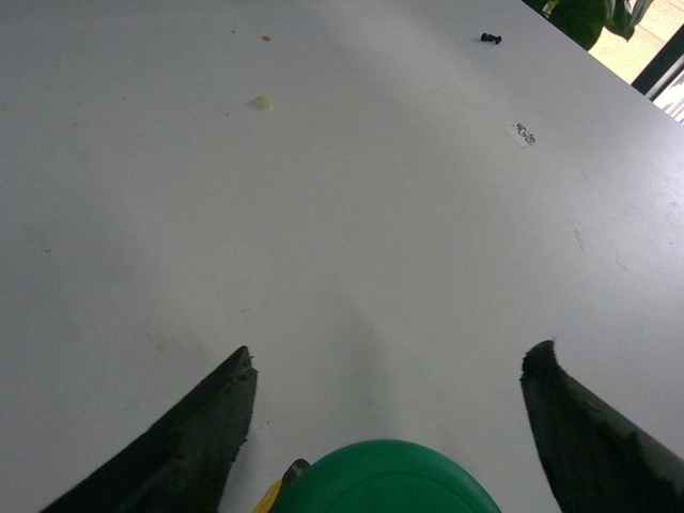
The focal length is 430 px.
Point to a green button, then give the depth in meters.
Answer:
(385,479), 0.073 meters

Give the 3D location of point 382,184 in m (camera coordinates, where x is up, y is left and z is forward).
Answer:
(0.037, -0.016, 0.203)

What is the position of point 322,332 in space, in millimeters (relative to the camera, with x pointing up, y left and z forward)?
(-26, 9, 151)

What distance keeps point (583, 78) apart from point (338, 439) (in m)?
0.34

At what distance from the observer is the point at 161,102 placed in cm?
19.5

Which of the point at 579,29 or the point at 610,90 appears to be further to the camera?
the point at 579,29

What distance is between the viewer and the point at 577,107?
30.2cm

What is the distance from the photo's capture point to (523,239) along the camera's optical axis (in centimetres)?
20.7

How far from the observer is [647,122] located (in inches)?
12.49

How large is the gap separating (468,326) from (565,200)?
0.12m

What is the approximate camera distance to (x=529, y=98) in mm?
291

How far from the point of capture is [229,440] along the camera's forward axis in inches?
3.31

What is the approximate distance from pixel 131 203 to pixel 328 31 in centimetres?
18.1

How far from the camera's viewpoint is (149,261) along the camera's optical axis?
149mm

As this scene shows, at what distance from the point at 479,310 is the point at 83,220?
0.506 ft

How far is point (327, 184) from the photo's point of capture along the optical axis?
193 mm

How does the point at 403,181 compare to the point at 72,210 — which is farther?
the point at 403,181

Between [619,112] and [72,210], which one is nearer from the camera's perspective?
[72,210]

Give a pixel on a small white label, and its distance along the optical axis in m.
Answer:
(522,133), 0.263 m
